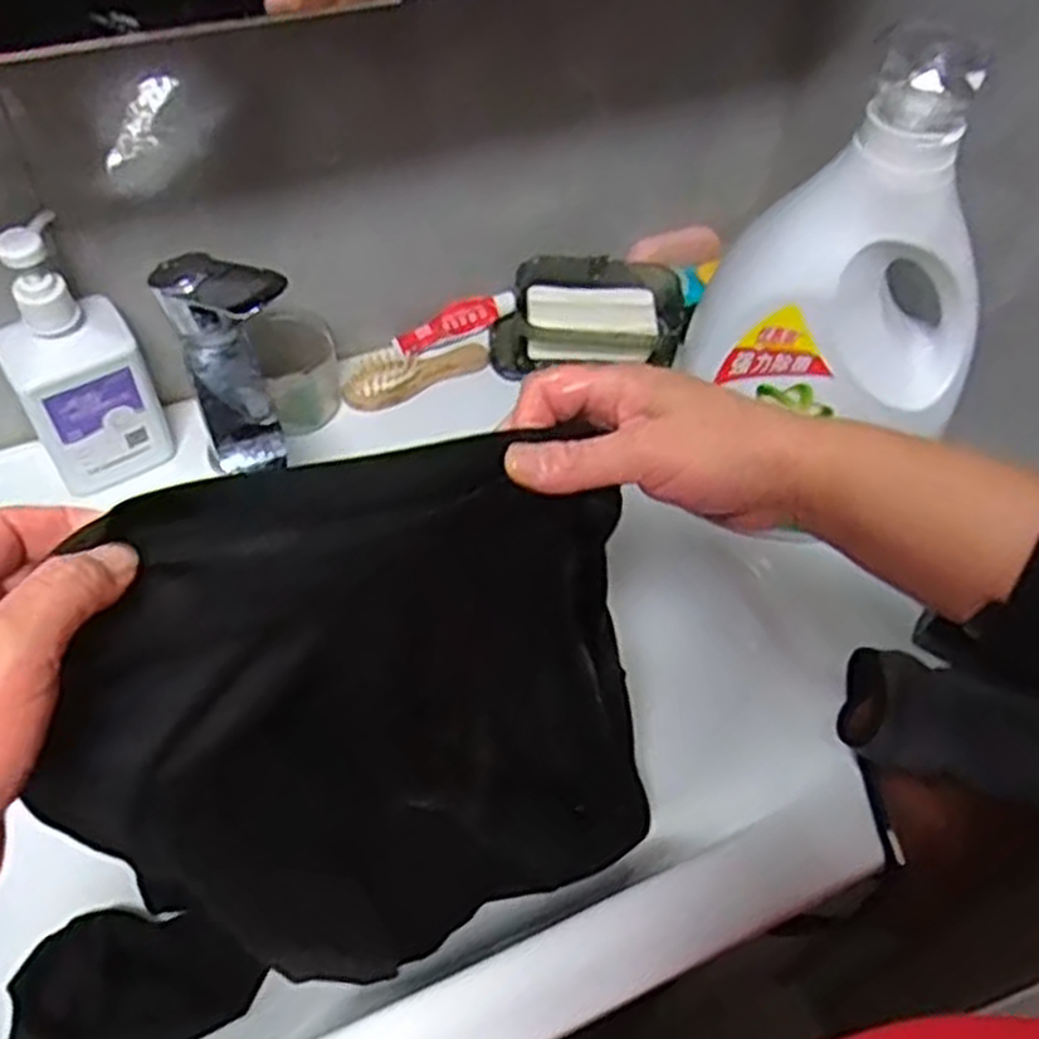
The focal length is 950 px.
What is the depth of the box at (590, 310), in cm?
77.7
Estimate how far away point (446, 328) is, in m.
0.774
